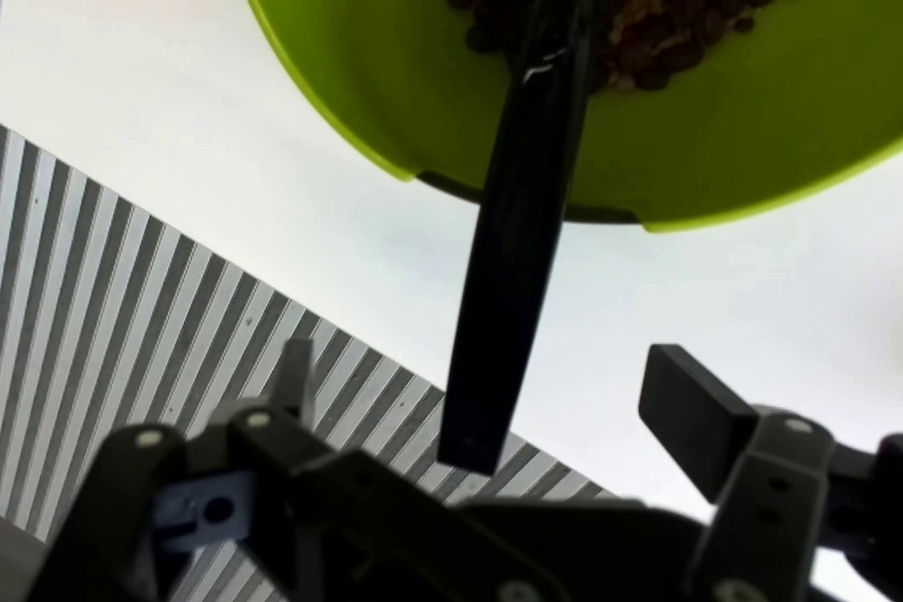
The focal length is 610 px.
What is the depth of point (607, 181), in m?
0.176
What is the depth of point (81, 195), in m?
1.242
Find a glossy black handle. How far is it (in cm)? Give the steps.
Location: (537, 143)
Edge pixels: (476, 223), (556, 240)
Size in pixels = √((556 − 476)² + (240 − 223)²) = 82 px
Physical size ≈ 1.9 cm
Distance from the camera = focal length × physical size ÷ size in pixels = 610 × 1.9 ÷ 82 = 14.1 cm
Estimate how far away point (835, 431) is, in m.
0.261
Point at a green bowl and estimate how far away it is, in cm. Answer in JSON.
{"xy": [767, 124], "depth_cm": 16.5}
